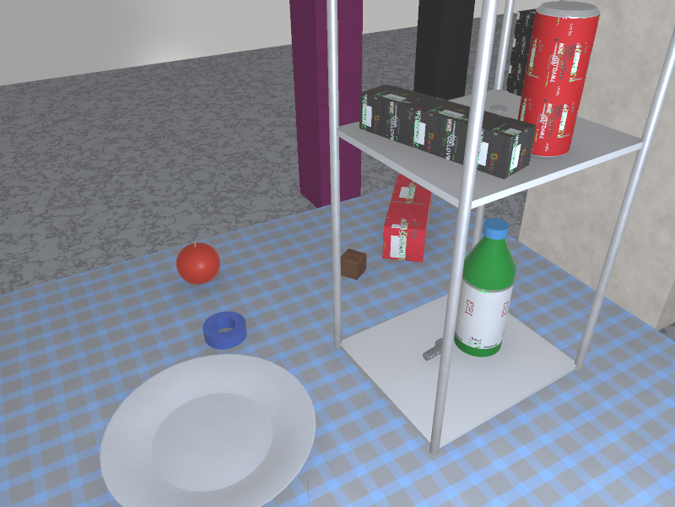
Q: Please estimate how far pixel (x=214, y=423) lies from the box at pixel (x=445, y=128).
A: 43.6 cm
Q: Pixel (x=332, y=384) vs the box at pixel (x=445, y=128): is the first one nearer the camera? Answer yes or no.
A: No
Q: Is pixel (x=389, y=322) nearer to the camera than the can at pixel (x=557, y=73), or the other way round?
A: The can at pixel (x=557, y=73)
Q: Estimate the distance between the camera and pixel (x=146, y=415).
A: 68.9 cm
Q: Give me the range from the camera to pixel (x=427, y=383).
A: 73.2 cm
Q: Which is farther away in this picture, pixel (x=396, y=372) or pixel (x=589, y=129)?
A: Pixel (x=396, y=372)
Q: distance from camera to pixel (x=214, y=423)?
A: 68.6 cm
Q: Report the point-to-point distance between pixel (x=146, y=415) and pixel (x=427, y=383).
A: 35.2 cm
